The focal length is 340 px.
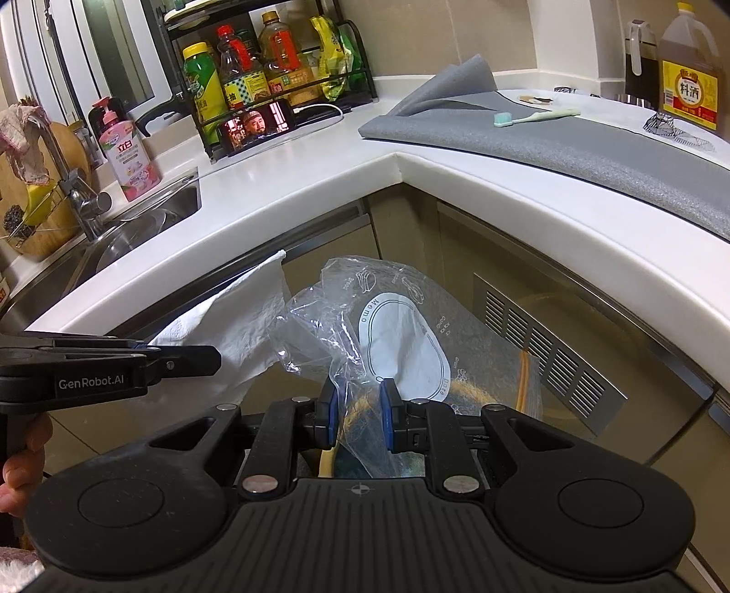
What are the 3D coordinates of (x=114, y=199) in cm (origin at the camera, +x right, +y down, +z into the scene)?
(-61.1, -26.2, 64.0)

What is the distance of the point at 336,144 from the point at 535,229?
0.331 metres

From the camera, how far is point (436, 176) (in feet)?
1.048

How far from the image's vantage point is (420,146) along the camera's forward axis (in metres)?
0.366

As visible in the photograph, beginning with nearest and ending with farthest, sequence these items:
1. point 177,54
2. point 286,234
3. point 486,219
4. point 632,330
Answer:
point 632,330, point 486,219, point 286,234, point 177,54

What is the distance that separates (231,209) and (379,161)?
0.177 metres

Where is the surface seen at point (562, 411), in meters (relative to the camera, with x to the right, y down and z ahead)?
(0.211, 0.112, 0.310)

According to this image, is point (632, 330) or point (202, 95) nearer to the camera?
point (632, 330)

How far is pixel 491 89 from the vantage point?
1.537ft

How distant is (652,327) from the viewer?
0.558ft

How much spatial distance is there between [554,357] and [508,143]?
0.213 metres

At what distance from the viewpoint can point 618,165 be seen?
0.206 meters

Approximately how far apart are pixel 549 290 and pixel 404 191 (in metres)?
0.217

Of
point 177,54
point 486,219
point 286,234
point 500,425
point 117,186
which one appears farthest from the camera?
point 117,186

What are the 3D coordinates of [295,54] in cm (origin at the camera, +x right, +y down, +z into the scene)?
(-14.6, -53.1, 56.5)

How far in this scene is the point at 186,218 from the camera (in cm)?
38.9

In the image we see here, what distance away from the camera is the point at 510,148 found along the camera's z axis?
0.283m

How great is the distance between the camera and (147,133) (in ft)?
2.157

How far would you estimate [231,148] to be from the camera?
599 mm

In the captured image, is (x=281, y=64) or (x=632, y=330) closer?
(x=632, y=330)

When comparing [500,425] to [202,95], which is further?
[202,95]

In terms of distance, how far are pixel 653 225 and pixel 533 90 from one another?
51.4 cm

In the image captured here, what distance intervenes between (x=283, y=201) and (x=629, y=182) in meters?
0.327
